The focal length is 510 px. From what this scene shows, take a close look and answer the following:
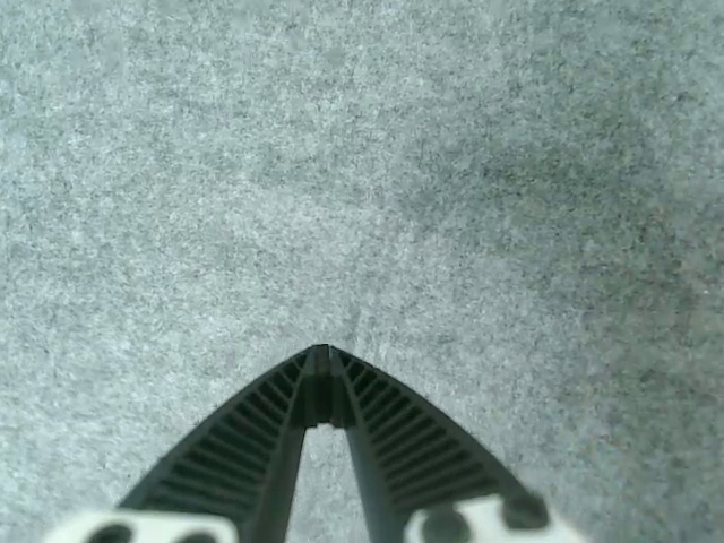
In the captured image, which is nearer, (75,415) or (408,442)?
(408,442)

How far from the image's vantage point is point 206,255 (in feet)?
0.786

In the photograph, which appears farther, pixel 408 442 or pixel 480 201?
pixel 480 201

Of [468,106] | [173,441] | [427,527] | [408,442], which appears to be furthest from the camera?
[173,441]

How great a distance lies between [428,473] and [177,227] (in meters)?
0.189

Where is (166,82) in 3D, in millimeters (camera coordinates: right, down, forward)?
(-88, -87, 234)

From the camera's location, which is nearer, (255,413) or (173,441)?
(255,413)

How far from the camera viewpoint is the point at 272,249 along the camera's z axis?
237 mm

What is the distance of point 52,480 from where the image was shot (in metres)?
0.253

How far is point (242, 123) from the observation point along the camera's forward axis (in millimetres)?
234

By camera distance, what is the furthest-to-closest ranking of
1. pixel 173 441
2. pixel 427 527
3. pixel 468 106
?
pixel 173 441 > pixel 468 106 > pixel 427 527

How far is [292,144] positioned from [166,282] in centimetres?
8.8

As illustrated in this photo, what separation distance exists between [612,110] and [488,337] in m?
0.113

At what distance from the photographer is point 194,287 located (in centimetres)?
24.1

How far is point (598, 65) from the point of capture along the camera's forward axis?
22.2 cm

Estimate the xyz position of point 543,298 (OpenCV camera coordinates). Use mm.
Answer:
(83, 12, 232)

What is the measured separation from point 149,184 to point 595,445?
0.239 m

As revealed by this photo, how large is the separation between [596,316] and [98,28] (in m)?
0.262

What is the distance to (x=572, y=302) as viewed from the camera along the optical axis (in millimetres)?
231

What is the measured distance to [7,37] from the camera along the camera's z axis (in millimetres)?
238

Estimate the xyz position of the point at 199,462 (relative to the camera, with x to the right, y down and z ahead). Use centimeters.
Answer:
(-2.8, 3.3, 9.0)

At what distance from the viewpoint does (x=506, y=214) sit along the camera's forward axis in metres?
0.229

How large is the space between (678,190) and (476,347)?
111 mm
